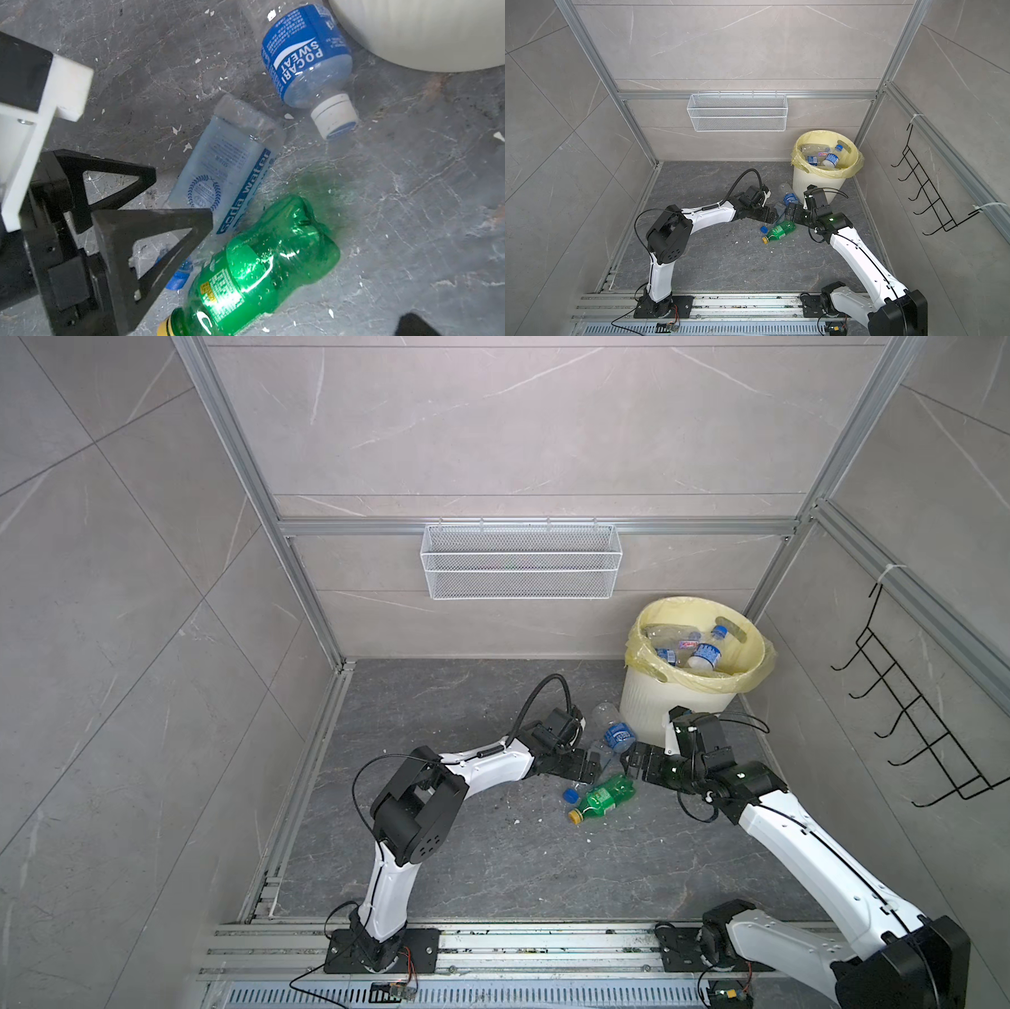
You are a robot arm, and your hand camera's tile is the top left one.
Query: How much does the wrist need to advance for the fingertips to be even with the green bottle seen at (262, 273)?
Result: Approx. 88 millimeters
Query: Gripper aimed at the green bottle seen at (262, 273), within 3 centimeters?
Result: No
